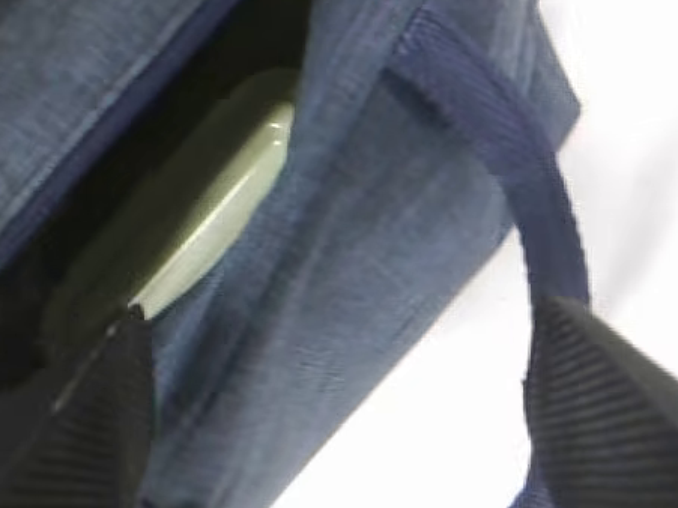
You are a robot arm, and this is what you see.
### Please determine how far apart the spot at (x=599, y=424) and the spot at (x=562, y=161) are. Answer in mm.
244 mm

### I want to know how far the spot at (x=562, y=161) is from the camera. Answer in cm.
32.2 cm

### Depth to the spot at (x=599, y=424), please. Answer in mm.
96 mm

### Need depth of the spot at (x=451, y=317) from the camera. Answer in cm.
31.9 cm

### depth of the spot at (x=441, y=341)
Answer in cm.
31.7 cm

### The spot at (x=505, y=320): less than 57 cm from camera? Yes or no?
Yes

